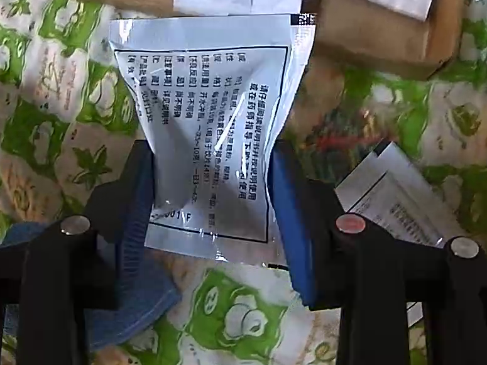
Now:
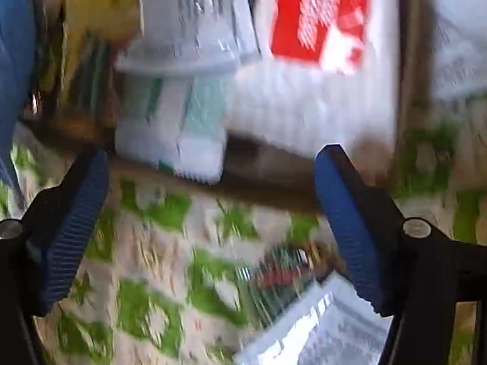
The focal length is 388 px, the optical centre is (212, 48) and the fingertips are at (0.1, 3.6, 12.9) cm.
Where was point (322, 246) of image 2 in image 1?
[375, 117]
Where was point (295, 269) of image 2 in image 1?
[350, 138]
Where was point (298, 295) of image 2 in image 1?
[354, 165]
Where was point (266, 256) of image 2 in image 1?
[320, 122]
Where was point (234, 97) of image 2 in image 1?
out of view
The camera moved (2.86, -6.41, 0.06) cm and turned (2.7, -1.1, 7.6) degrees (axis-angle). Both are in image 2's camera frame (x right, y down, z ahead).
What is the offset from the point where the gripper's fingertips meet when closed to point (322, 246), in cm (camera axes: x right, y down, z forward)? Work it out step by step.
Same point in image 1: (375, 117)
Lens distortion: too large to triangulate
Depth by eye: about 15.8 cm
Right of the camera: about 5.1 cm
Down from the camera: about 9.2 cm
Offset = (right, down, depth) - fingertips = (5.1, 9.2, 15.8) - (0.1, 3.6, 12.9) = (5.0, 5.6, 2.9) cm
Would closing now pinch that exact spot? no
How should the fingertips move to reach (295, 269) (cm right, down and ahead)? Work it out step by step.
Same point in image 1: (350, 138)
Lens distortion: too large to triangulate
Depth by eye: about 15.3 cm
Right of the camera: about 3.8 cm
Down from the camera: about 10.1 cm
Offset = (right, down, depth) - fingertips = (3.8, 10.1, 15.3) - (0.1, 3.6, 12.9) = (3.7, 6.5, 2.4) cm
Would closing now pinch that exact spot? no
